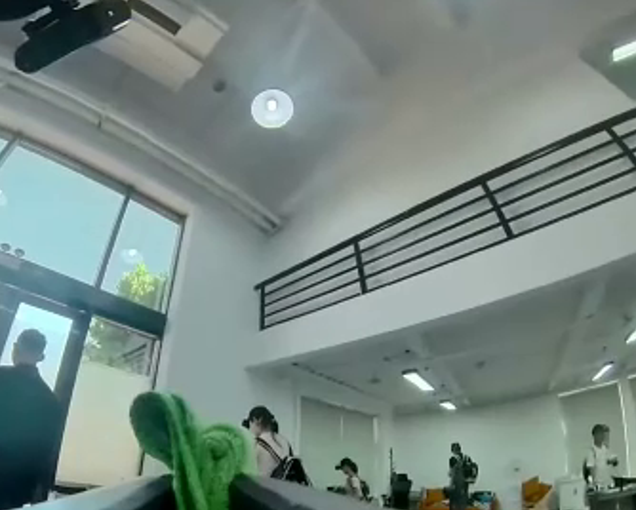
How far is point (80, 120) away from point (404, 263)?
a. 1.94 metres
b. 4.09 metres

b

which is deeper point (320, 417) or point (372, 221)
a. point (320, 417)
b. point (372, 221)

a

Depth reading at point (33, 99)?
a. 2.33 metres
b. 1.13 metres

a

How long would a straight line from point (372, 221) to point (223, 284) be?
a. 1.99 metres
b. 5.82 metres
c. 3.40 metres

a

